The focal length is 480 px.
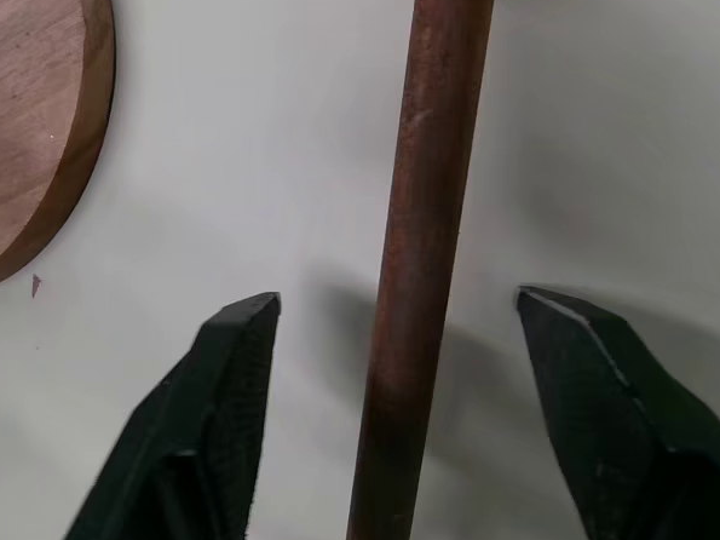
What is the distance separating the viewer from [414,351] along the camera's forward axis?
0.086 metres

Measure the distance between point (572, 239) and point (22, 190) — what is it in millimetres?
145

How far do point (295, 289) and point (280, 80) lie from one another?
5.5cm

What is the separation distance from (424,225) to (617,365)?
0.036m

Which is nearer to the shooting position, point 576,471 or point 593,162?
point 576,471

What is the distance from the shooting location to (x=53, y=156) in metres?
0.130

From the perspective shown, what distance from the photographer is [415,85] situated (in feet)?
0.263

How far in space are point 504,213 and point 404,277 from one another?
0.108ft

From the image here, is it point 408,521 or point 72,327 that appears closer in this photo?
point 408,521

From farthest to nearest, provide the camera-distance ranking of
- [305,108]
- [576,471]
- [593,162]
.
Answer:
[305,108] > [593,162] > [576,471]

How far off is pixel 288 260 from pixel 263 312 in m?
0.034

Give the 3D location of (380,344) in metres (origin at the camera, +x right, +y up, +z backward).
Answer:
(0.004, -0.014, -0.088)

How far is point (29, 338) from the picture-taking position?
0.150m

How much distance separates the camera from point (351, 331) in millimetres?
116

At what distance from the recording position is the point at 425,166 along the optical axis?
0.080m

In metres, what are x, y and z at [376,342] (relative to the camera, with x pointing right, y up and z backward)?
(0.003, -0.013, -0.089)

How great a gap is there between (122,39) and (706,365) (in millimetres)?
170

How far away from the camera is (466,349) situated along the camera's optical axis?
107mm

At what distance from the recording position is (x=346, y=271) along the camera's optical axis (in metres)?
0.119

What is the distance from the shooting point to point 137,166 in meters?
0.137

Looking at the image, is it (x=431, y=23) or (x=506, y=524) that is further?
(x=506, y=524)

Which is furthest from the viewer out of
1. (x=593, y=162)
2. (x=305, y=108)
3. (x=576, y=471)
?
(x=305, y=108)

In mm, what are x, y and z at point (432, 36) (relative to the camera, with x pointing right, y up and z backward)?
(12, 39, -78)
